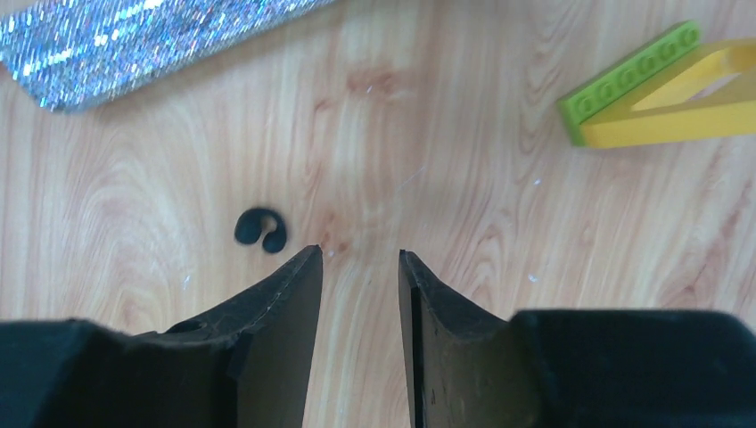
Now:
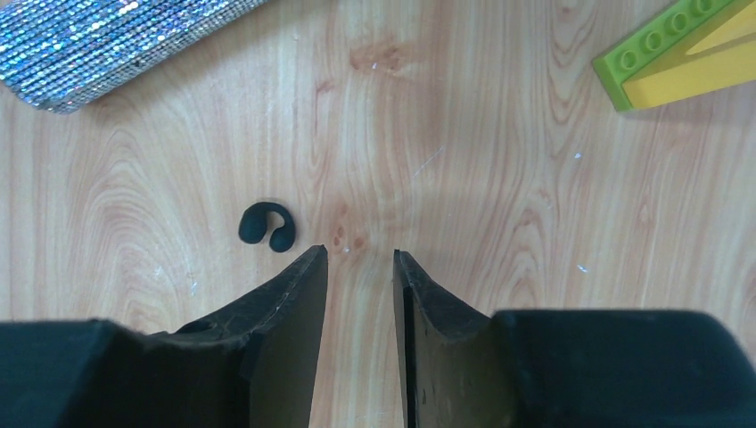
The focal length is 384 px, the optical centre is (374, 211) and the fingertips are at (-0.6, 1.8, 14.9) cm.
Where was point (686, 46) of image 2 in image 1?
[632, 99]
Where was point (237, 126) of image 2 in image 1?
[238, 134]
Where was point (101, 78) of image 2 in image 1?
[116, 87]
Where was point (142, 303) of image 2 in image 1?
[134, 294]
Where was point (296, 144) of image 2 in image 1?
[292, 155]
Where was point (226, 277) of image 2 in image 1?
[219, 273]
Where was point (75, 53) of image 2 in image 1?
[95, 64]
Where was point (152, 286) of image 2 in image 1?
[146, 278]
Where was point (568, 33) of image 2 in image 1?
[539, 75]
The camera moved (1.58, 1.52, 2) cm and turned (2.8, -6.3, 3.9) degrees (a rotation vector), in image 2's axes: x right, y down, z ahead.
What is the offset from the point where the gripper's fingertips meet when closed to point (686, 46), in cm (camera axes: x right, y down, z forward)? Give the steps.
Same point in image 1: (632, 99)
Lens distortion: small
Corrected for the turn = (632, 99) rotated by (-2.8, 6.3, -3.9) degrees = (685, 91)
Disparity in y = 91 - 46 = 45 px
Pixels from centre = 91 - 211 = -120 px
Depth = (focal length * move down - pixels from centre * move ahead) / disparity = (384 * 1.52 - (-120) * 2) / 45 = (583.68 - (-240)) / 45 = 823.68 / 45 = 18.3 cm
Right of the camera ~ 15.1 cm
Down from the camera ~ -8.0 cm
From the fingertips = (right, down, depth) - fingertips = (15.1, -8.0, 18.3) - (-0.6, 1.8, 14.9) = (15.7, -9.8, 3.4) cm
Between the fingers? no
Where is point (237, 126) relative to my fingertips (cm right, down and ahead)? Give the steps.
Same point in image 1: (238, 134)
Lens distortion: small
Corrected for the turn = (238, 134) rotated by (-2.8, 6.3, -3.9) degrees = (281, 163)
Disparity in x = 281 - 237 = 44 px
Pixels from centre = 281 - 374 = -93 px
Depth = (focal length * move right - pixels from centre * move ahead) / disparity = (384 * 1.58 - (-93) * 2) / 44 = (606.72 - (-186)) / 44 = 792.72 / 44 = 18.0 cm
Right of the camera = (x - centre x) * depth / focal length = (237 - 374) * 18.0 / 384 = -6.4 cm
Down from the camera = (y - centre y) * depth / focal length = (126 - 211) * 18.0 / 384 = -4.0 cm
From the fingertips = (right, down, depth) - fingertips = (-6.4, -4.0, 18.0) - (-0.6, 1.8, 14.9) = (-5.8, -5.8, 3.1) cm
Between the fingers? no
